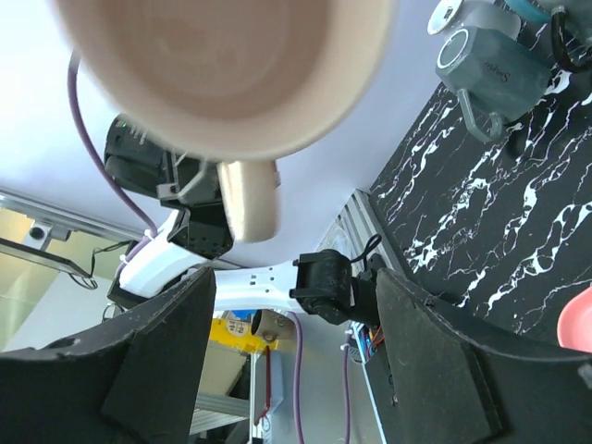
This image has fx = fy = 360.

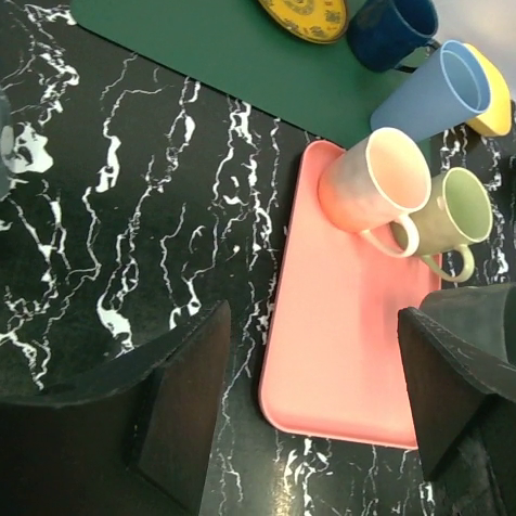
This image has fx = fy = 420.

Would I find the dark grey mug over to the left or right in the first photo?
right
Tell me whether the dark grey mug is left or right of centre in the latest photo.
right
